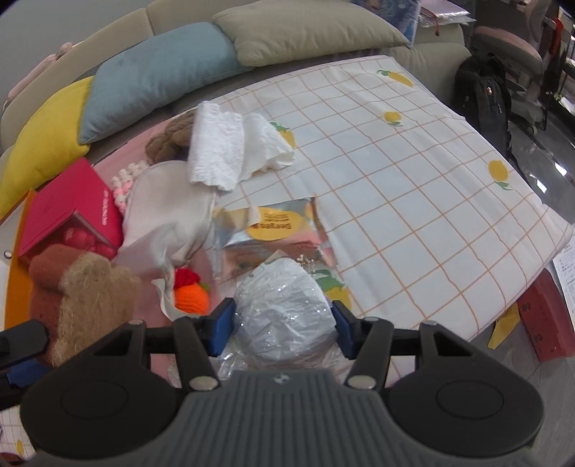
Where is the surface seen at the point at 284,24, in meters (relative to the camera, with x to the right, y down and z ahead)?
(0.003, -0.492, 0.464)

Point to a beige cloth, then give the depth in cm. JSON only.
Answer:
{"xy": [168, 200], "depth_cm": 32.3}

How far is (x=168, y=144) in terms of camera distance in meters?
0.356

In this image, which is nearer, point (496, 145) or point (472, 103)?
point (472, 103)

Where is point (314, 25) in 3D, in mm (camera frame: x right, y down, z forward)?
(71, -492, 463)

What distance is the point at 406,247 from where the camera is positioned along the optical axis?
0.265 meters

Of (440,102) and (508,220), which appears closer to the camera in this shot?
(508,220)

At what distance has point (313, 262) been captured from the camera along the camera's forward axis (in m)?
0.274

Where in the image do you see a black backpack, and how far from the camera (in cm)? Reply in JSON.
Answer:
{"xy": [482, 86], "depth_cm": 54.9}

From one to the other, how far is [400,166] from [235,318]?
30.1cm

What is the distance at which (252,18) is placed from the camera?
19.24 inches

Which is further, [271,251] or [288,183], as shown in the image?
[288,183]

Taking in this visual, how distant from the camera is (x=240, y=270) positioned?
0.921ft

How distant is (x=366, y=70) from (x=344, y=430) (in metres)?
0.610

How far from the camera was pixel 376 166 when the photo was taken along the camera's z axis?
12.93 inches

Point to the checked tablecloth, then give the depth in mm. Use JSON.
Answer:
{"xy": [413, 200], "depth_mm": 293}

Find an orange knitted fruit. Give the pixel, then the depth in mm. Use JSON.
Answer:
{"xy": [190, 296], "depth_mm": 239}

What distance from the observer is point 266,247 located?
0.252 meters

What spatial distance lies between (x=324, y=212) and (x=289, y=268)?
7.28 inches

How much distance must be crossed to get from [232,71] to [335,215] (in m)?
0.445

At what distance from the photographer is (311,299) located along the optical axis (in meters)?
0.120

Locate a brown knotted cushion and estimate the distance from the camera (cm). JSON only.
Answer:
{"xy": [168, 136], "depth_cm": 36.0}

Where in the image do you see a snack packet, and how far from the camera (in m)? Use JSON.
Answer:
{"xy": [276, 230], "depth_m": 0.256}
